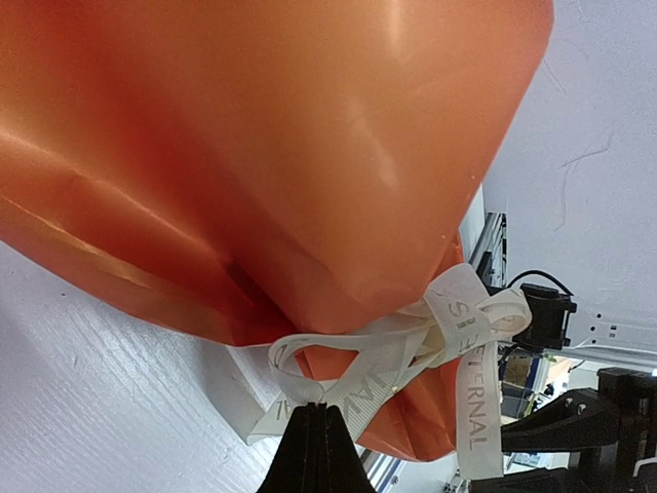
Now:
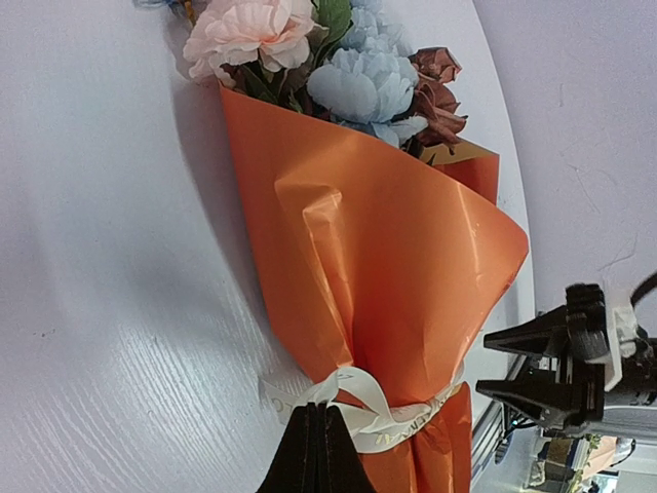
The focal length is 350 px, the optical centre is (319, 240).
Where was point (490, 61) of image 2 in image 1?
out of view
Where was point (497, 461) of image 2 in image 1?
hidden
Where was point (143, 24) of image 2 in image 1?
out of view
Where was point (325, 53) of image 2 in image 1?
out of view
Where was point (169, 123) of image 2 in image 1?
out of view
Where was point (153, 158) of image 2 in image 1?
out of view
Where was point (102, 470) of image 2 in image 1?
out of view
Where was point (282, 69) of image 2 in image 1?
out of view
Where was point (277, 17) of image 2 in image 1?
out of view
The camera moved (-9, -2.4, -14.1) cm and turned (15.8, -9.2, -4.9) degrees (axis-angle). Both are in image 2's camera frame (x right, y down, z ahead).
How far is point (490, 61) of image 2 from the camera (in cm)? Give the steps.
In image 1: out of view, so can't triangulate
Depth by eye ≈ 52.8 cm
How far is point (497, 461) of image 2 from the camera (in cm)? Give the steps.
In image 1: hidden, so can't triangulate
Depth by eye ≈ 47.4 cm
